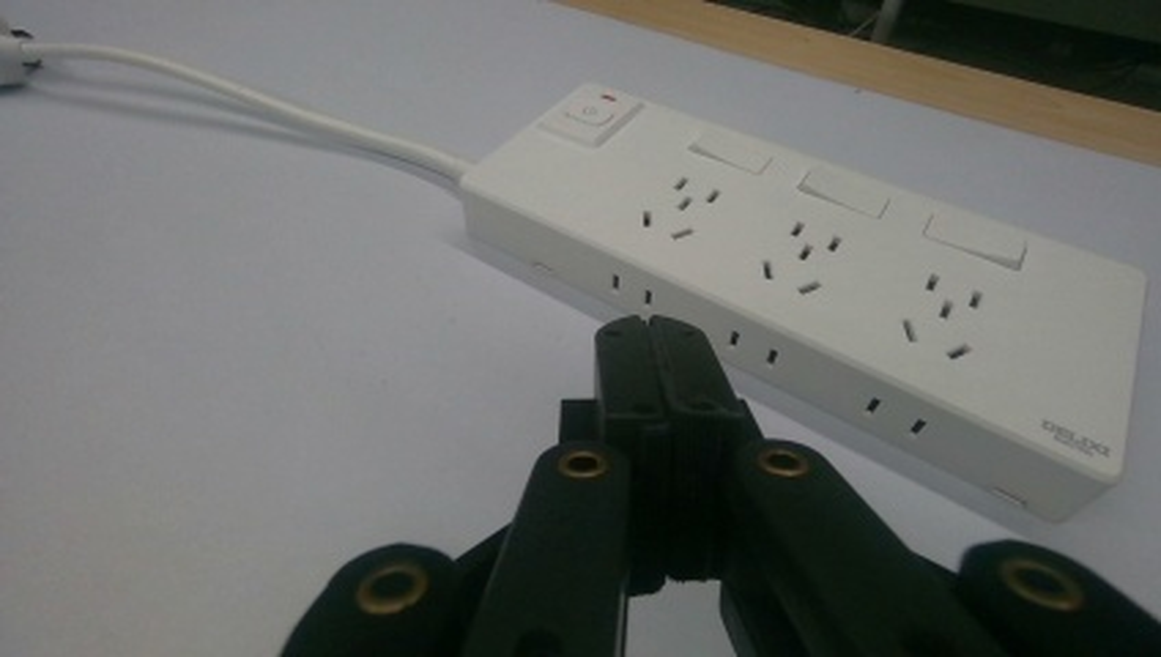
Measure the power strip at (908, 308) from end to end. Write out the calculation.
Actual size ~ 20.6 cm
Edge pixels: (526, 130), (1129, 411)
Apparent size = sqrt((1129 - 526)**2 + (411 - 130)**2) = 665 px
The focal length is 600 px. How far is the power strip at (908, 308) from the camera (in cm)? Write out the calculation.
Depth = focal length * actual size / apparent size = 600 * 20.6 / 665 = 18.6 cm
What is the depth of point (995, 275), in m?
0.181
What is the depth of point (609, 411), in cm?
7.8
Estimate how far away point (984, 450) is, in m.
0.155
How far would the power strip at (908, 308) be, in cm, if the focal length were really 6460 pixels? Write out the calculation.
Depth = focal length * actual size / apparent size = 6460 * 20.6 / 665 = 200.1 cm
